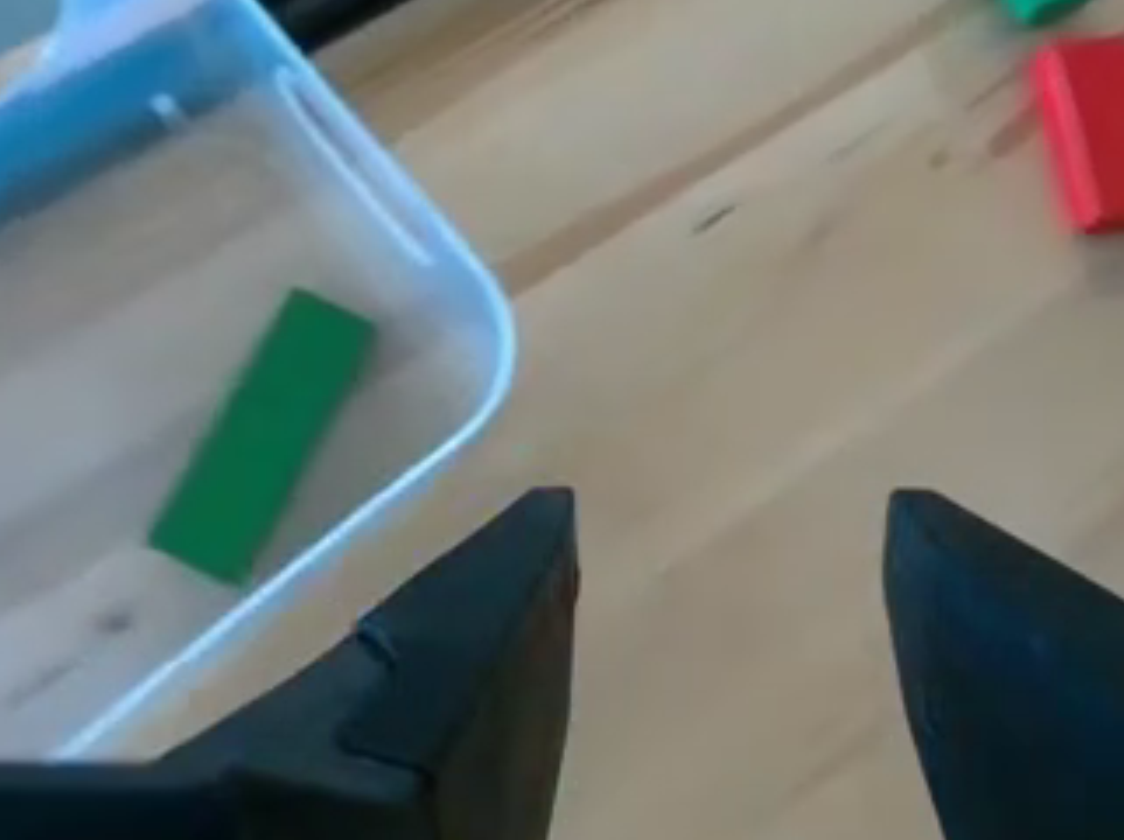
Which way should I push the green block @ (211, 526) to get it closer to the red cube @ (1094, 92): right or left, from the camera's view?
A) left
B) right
B
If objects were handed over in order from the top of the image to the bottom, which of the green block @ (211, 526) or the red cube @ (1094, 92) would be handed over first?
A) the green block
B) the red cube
B
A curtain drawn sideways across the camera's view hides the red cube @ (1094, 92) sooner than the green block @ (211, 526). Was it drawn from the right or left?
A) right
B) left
A
